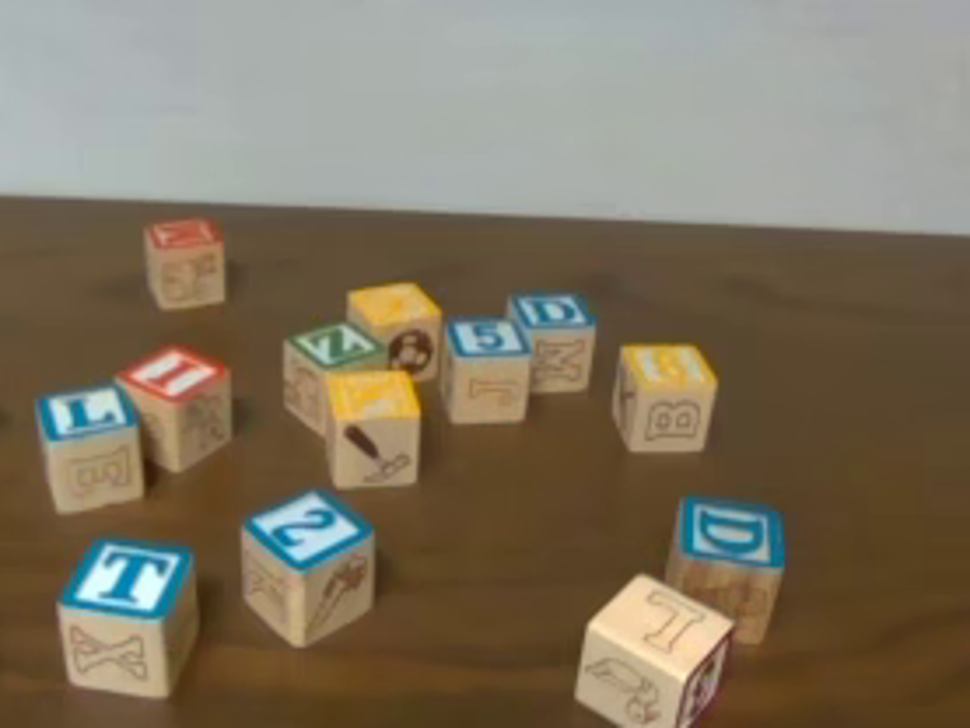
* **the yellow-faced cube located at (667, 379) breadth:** 3.6cm.
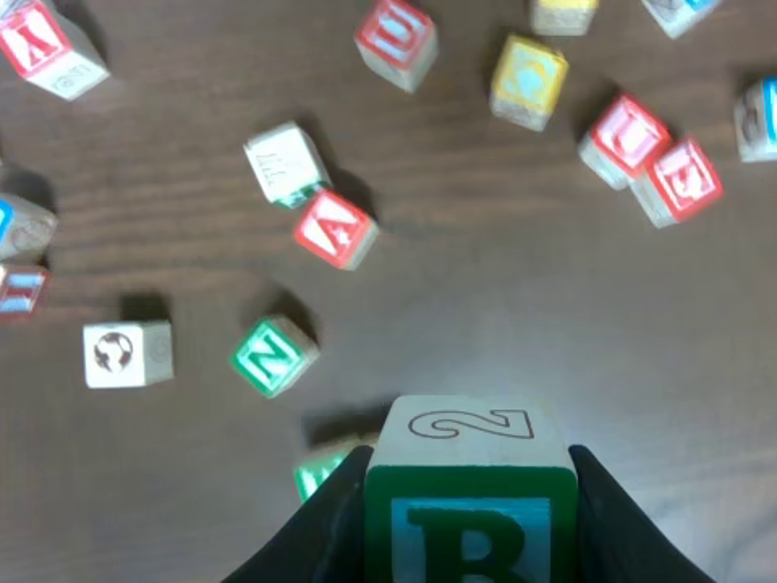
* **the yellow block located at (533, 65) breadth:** 3.3cm.
